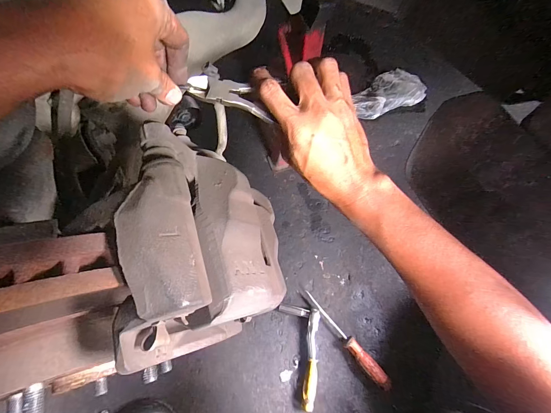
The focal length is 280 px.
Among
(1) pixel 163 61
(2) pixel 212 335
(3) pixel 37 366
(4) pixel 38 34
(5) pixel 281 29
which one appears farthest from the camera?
(5) pixel 281 29

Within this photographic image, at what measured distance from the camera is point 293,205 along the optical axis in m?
0.680

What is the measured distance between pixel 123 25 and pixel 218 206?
4.75 inches

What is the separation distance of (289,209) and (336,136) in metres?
0.426

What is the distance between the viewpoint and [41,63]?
0.133 metres

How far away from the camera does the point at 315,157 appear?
266 millimetres

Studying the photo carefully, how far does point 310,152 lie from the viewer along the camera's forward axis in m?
0.261

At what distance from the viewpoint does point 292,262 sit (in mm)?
634

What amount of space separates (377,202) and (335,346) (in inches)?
16.56

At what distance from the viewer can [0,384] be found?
169 mm

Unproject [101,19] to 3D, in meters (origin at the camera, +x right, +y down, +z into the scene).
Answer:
(-0.097, -0.104, 0.153)

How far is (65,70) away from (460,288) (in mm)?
318

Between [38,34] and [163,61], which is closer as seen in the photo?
[38,34]

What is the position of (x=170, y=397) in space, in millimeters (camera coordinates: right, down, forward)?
(-201, 367, 550)

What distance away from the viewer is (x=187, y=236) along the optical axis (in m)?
0.156

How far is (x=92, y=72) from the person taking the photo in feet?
0.512

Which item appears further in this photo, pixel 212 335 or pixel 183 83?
pixel 183 83

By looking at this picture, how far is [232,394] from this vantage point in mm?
555

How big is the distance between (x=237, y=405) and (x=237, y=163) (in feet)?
1.726

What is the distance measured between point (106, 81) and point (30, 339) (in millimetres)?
165

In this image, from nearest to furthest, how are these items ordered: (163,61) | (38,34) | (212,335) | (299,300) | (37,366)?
(38,34), (37,366), (212,335), (163,61), (299,300)

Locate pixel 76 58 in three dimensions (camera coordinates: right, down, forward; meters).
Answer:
(-0.104, -0.078, 0.145)

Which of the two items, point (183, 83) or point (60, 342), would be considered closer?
point (60, 342)
